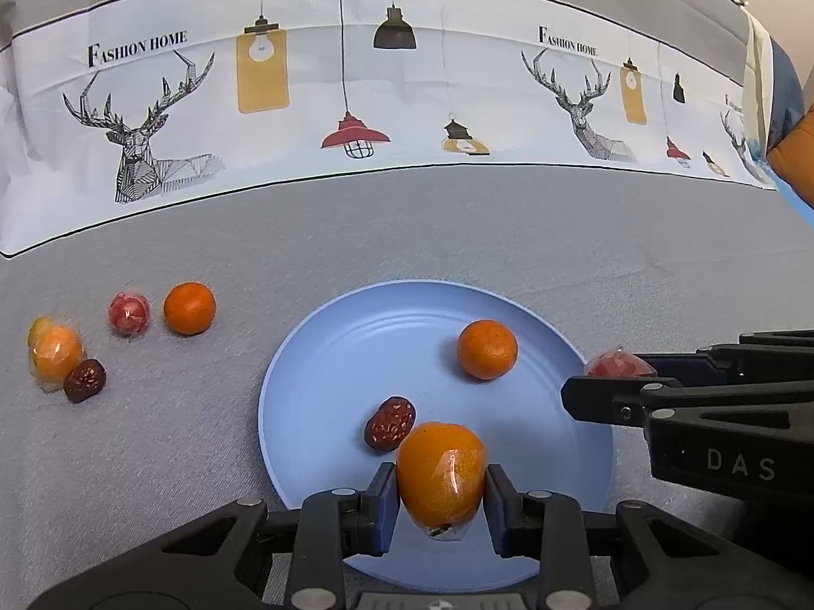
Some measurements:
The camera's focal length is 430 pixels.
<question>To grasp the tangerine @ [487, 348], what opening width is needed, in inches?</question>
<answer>1.5 inches</answer>
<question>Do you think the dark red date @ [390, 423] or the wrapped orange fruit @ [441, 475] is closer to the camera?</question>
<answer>Going with the wrapped orange fruit.</answer>
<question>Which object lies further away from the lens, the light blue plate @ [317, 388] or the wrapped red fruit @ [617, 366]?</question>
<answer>Looks like the light blue plate.</answer>
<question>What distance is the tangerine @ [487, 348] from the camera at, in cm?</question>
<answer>25.9 centimetres, roughly.</answer>
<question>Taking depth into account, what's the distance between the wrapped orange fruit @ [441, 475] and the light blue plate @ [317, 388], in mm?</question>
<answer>My estimate is 132 millimetres.</answer>
